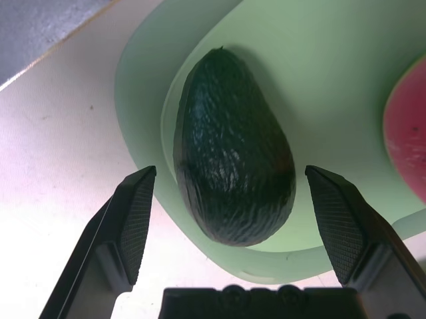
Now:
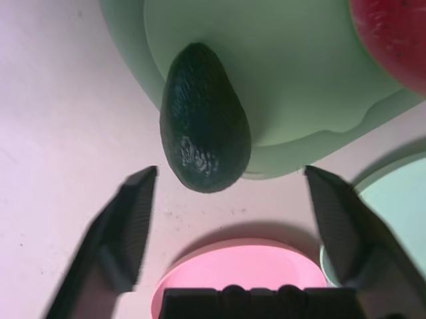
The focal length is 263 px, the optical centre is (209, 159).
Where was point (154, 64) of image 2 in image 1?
[166, 158]
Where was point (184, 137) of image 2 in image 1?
moved
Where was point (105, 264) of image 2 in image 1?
on the gripper
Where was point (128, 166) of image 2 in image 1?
hidden
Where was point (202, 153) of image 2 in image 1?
moved
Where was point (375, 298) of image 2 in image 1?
on the gripper
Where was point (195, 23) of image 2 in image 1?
hidden
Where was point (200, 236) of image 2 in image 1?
out of view
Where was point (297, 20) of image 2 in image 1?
[326, 132]
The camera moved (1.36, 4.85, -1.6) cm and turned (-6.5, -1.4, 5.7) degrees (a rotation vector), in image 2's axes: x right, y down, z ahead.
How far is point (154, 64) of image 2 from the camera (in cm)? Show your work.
Same point in image 1: (166, 158)
Lens distortion: small
Corrected for the turn = (166, 158) rotated by (6.5, 1.4, -5.7) degrees = (171, 132)
Disparity in y = 132 - 64 = 68 px
Pixels from centre = 132 - 159 = -27 px
Depth = (focal length × move down - pixels from centre × move ahead) / disparity = (263 × 4.85 - (-27) × (-1.6)) / 68 = (1275.55 - 43.2) / 68 = 1232.35 / 68 = 18.1 cm
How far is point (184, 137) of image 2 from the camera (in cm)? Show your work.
Same point in image 1: it moved, so can't triangulate
Estimated depth ≈ 15.1 cm
